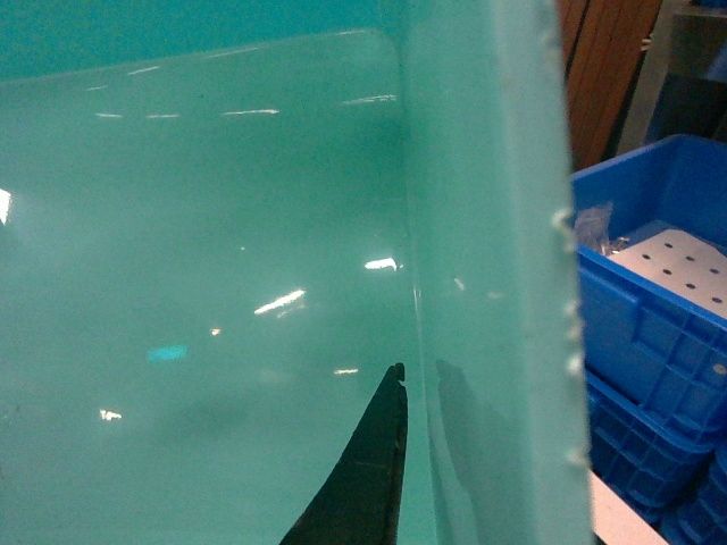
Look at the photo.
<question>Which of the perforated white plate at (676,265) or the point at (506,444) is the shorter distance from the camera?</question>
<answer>point at (506,444)</answer>
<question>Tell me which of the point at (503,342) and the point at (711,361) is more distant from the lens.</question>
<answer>point at (711,361)</answer>
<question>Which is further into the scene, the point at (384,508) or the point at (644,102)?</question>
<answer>point at (644,102)</answer>
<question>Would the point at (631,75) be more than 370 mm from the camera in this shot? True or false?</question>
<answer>true</answer>
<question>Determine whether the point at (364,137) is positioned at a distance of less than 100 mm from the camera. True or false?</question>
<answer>false</answer>
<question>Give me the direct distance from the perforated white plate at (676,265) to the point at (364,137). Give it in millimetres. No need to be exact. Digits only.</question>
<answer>687</answer>
